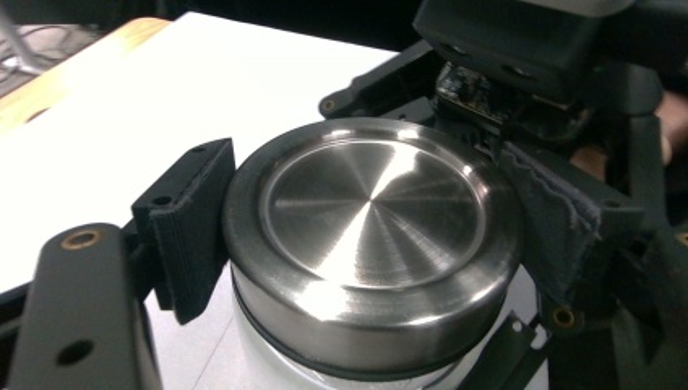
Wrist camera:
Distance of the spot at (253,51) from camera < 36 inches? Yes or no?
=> yes
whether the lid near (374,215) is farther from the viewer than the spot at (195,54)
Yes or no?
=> no
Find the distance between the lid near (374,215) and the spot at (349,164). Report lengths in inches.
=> 0.7 inches
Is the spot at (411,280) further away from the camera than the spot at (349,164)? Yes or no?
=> no
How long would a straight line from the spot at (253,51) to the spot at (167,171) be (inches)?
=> 16.6 inches
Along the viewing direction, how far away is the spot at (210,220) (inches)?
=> 3.4 inches
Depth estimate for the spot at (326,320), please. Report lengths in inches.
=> 2.7 inches
